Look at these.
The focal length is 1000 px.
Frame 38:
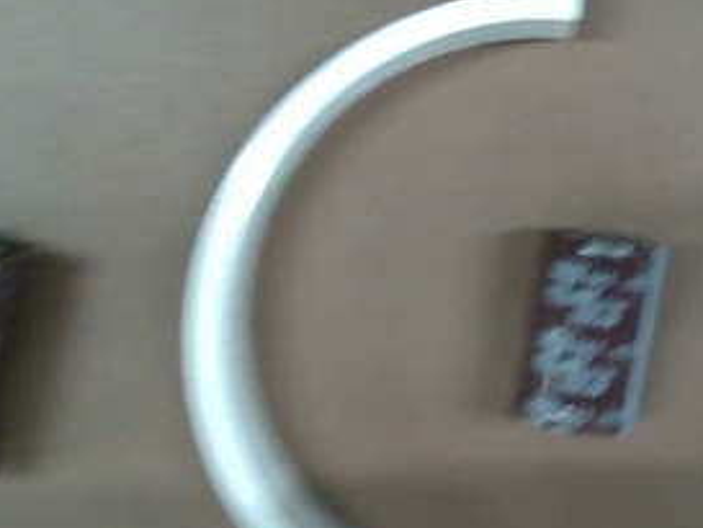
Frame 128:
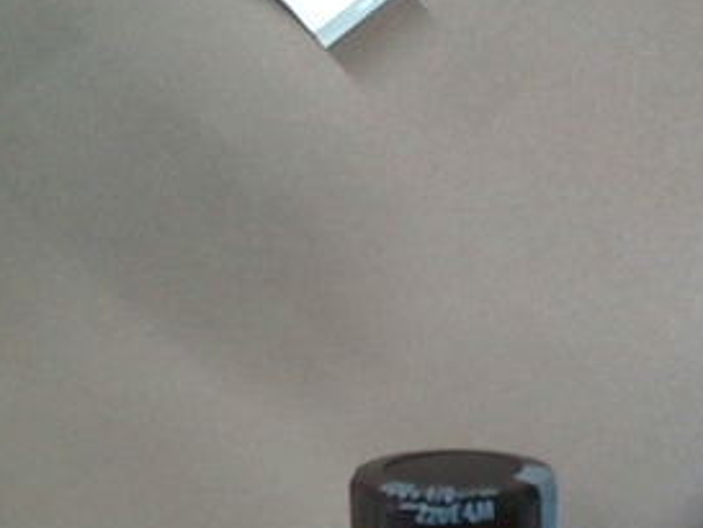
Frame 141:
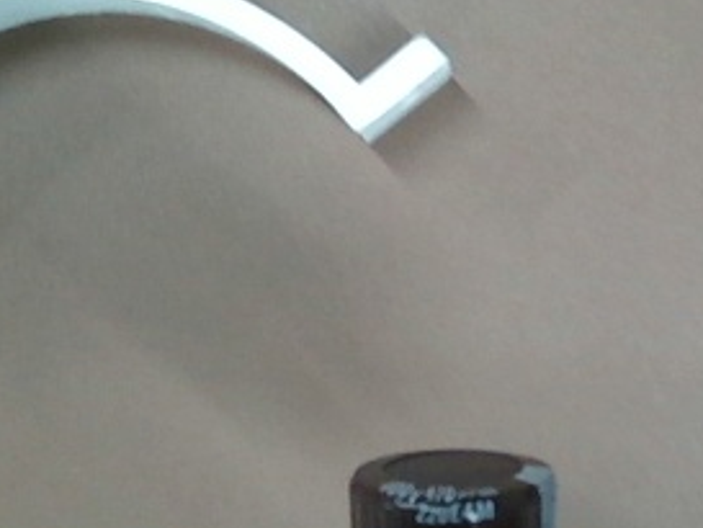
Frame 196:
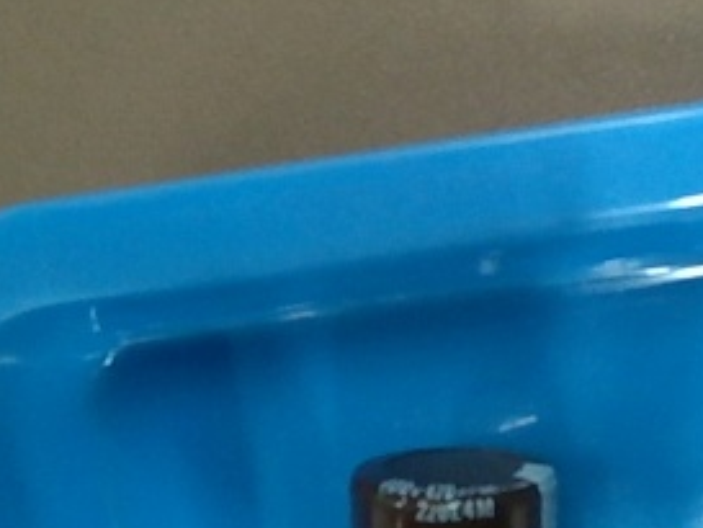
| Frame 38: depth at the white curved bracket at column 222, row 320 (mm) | 245 |
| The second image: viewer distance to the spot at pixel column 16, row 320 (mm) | 272 |
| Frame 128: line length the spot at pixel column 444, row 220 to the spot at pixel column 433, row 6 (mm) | 53 |
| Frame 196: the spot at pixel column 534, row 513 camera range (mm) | 128 |
